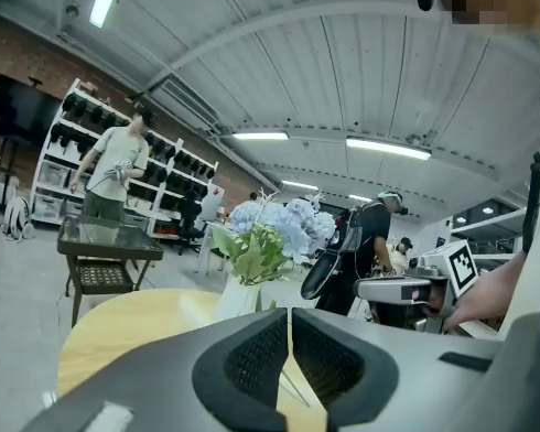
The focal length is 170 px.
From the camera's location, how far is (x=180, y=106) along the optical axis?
8.998 feet

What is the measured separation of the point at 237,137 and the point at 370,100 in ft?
8.020

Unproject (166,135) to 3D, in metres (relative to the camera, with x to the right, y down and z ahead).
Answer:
(-2.154, -1.694, 3.070)

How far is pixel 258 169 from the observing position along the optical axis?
4.990 m

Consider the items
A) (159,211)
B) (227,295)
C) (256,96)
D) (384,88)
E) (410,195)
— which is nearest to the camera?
(227,295)

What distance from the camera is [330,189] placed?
477.1 cm

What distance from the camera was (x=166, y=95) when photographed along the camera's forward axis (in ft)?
7.999

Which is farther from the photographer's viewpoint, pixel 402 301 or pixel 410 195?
pixel 410 195

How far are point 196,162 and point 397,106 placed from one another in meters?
3.493

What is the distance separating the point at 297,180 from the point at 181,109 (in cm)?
341.8

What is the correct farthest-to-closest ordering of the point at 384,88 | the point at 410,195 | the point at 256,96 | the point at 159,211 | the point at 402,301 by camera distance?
the point at 410,195 > the point at 159,211 > the point at 256,96 > the point at 384,88 > the point at 402,301

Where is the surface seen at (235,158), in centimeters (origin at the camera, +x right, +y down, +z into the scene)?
(-95.4, -157.9, 444.8)

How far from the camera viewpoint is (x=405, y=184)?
124.27 inches

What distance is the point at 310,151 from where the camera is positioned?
11.887ft

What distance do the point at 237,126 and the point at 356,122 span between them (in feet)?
8.395

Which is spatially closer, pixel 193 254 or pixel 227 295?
pixel 227 295

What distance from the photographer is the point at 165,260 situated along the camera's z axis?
92.69 inches

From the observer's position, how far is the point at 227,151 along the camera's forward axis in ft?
13.760

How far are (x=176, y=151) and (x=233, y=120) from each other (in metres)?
1.383

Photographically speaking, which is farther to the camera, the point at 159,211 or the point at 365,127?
the point at 159,211

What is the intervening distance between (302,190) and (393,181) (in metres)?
2.543

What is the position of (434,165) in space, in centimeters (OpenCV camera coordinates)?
(280.2, -92.8, 205.6)

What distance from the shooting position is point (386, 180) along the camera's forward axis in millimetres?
3401
